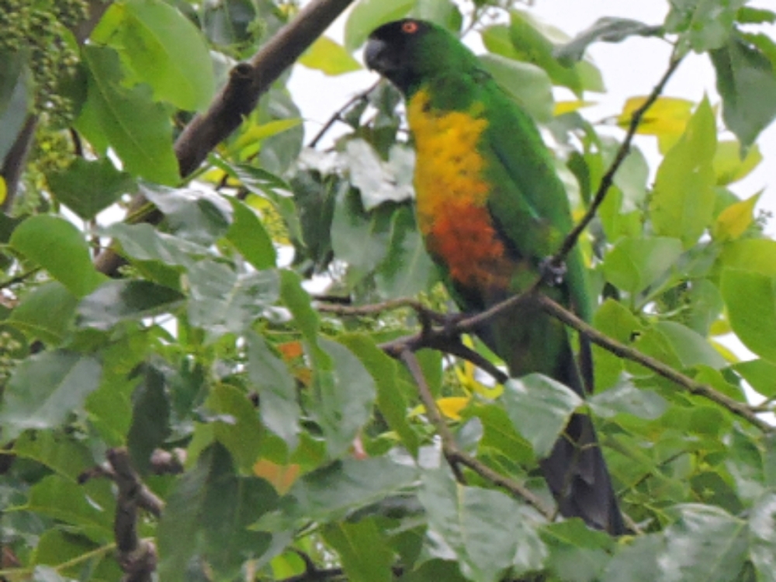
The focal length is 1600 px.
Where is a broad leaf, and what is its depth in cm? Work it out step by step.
Pixel: (687, 181)
Opposite edges: (674, 237), (705, 99)
Size in pixels = √((705 − 674)² + (237 − 99)²) = 141 px
Actual size ≈ 11.9 cm
Distance = focal length × actual size / size in pixels = 1600 × 11.9 / 141 = 135.0 cm
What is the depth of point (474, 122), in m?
1.623
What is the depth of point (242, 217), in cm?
104.8
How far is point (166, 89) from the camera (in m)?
1.211
